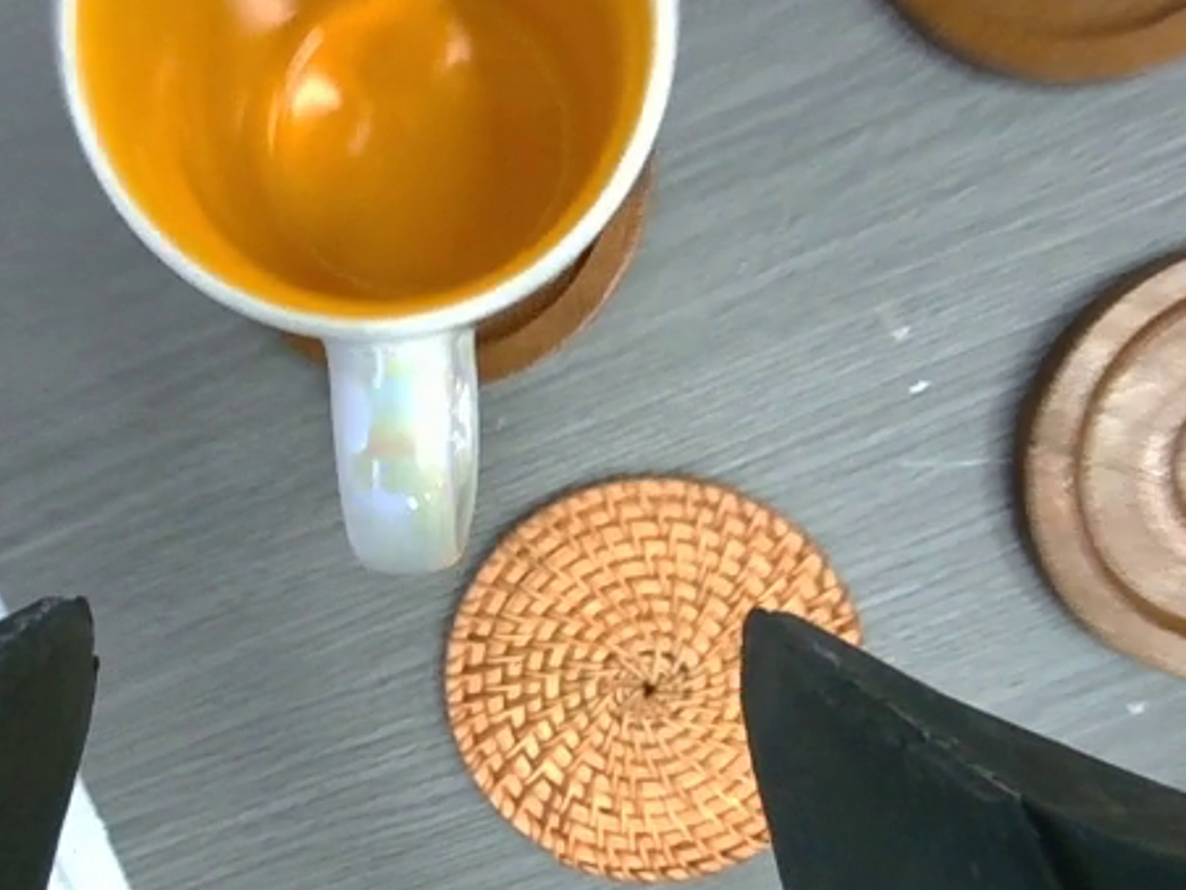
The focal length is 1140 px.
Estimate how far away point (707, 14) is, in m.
0.277
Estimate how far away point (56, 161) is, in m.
0.290
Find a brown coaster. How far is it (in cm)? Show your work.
Position in the image: (615, 594)
Edge pixels: (553, 851), (720, 489)
Apparent span = sqrt((720 - 553)**2 + (851 - 489)**2) = 399 px
Physical span ~ 10.5 cm
Distance = focal length * physical span / apparent span = 1140 * 10.5 / 399 = 30.0 cm
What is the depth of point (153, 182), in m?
0.170
